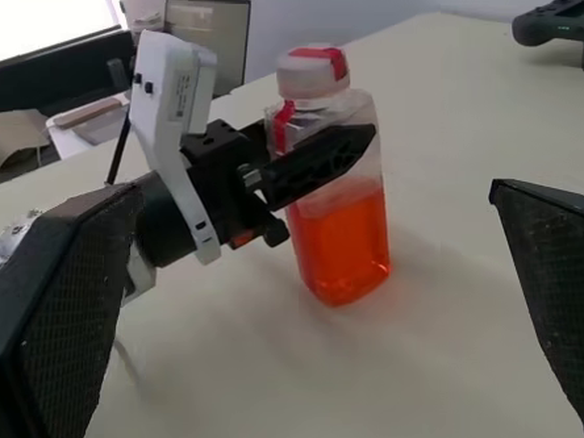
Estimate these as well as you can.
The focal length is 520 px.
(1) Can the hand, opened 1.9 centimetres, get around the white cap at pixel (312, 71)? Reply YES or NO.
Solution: NO
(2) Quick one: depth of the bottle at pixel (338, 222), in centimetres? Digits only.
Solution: 30.1
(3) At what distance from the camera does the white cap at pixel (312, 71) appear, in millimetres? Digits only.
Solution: 265
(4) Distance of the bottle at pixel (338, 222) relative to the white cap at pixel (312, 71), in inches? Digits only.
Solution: 3.6
